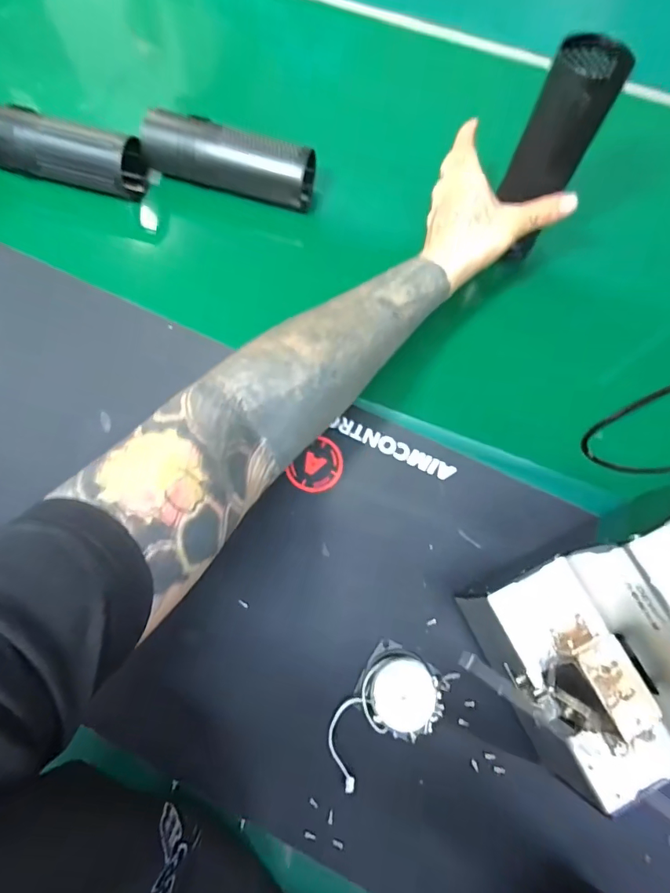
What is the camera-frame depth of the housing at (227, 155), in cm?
45.9
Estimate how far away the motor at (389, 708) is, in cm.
31.0
